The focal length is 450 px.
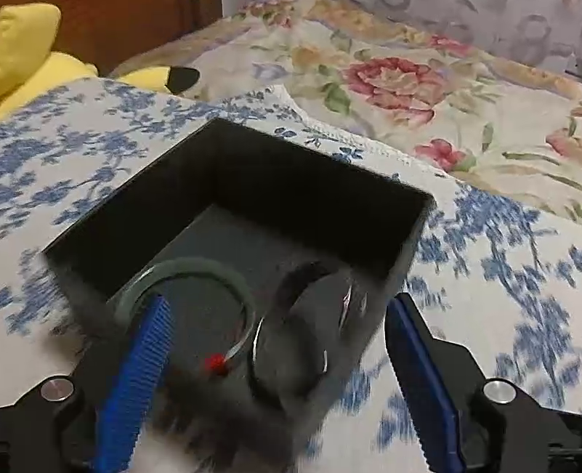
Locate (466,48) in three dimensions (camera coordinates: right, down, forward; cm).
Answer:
(51.9, -53.6, 115.1)

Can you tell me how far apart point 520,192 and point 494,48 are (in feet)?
4.387

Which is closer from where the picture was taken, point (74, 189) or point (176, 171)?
point (176, 171)

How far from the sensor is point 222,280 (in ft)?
0.775

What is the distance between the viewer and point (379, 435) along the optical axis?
17.9 centimetres

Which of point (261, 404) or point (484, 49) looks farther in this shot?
point (484, 49)

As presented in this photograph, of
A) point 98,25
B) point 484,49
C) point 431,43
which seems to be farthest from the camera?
point 484,49

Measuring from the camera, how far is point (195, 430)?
0.587ft

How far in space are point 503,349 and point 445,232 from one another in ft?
0.280

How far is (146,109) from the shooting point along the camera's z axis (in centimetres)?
36.1

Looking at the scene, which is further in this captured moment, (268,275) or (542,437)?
(268,275)

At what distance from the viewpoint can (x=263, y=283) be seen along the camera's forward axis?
236 mm

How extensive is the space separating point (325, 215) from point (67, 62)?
56.9 cm

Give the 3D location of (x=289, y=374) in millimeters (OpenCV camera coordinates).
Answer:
(0, 63, 199)

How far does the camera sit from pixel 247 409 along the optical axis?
131 mm

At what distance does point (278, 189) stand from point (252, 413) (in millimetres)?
137

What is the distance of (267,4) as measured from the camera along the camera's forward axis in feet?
4.006

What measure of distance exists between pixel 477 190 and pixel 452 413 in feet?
0.800

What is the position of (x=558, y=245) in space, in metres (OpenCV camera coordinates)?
(0.174, 0.010, 0.255)

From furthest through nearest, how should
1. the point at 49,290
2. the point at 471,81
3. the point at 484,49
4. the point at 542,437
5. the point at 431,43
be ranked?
1. the point at 484,49
2. the point at 431,43
3. the point at 471,81
4. the point at 49,290
5. the point at 542,437

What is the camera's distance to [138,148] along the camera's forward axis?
321 millimetres

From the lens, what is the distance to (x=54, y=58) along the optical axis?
58.2 cm

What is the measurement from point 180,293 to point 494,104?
0.962 meters
